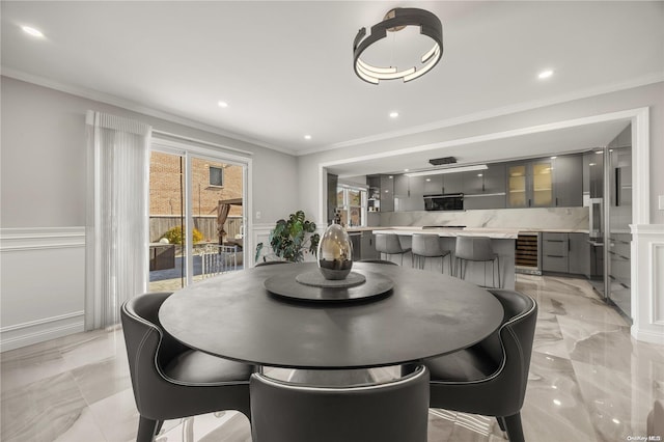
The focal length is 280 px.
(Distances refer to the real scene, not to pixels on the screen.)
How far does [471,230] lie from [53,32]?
519 centimetres

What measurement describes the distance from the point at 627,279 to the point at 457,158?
268cm

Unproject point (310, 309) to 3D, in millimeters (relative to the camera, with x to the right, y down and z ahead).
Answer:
(-84, 349, 1094)

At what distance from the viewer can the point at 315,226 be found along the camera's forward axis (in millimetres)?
5184

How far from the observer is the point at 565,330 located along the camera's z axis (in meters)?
2.78

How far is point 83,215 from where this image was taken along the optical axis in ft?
9.48

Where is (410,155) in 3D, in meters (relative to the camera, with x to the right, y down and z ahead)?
(1.23, -1.04, 4.37)

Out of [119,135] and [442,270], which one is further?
[442,270]

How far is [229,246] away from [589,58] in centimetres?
470

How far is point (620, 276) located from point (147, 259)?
213 inches

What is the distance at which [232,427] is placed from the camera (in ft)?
5.07

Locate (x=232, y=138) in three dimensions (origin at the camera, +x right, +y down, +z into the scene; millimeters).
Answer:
(-1557, -1296, 4363)

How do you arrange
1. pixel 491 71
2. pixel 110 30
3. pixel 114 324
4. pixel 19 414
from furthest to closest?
pixel 114 324 → pixel 491 71 → pixel 110 30 → pixel 19 414

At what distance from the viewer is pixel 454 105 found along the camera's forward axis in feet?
10.8

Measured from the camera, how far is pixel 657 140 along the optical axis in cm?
259

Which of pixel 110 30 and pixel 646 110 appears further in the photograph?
pixel 646 110

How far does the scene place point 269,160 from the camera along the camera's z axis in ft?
16.3

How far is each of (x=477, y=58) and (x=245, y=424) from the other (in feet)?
10.3

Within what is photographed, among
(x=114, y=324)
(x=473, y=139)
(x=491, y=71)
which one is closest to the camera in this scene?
(x=491, y=71)

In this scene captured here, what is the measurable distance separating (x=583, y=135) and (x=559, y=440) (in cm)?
354

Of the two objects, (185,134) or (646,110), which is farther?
(185,134)

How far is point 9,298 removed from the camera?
8.10ft

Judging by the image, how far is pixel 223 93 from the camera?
298 centimetres
